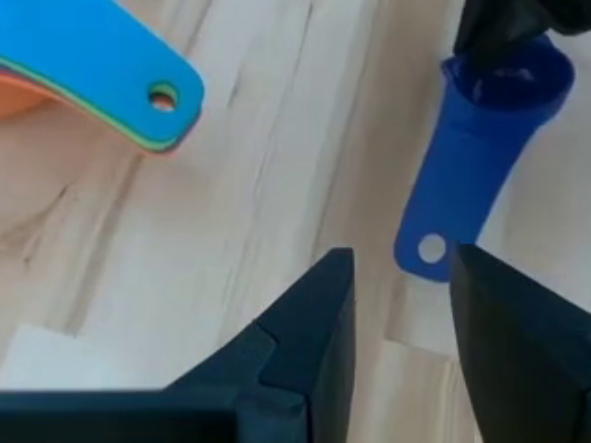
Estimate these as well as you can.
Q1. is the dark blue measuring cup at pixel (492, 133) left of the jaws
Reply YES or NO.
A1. NO

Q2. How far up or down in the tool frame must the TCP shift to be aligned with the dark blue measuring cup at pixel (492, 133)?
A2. down by 0.8 inches

